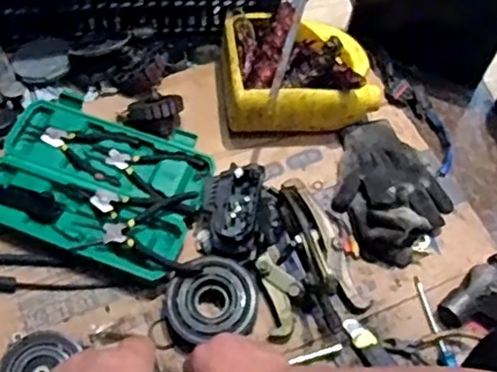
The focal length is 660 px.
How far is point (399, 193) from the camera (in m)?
0.889
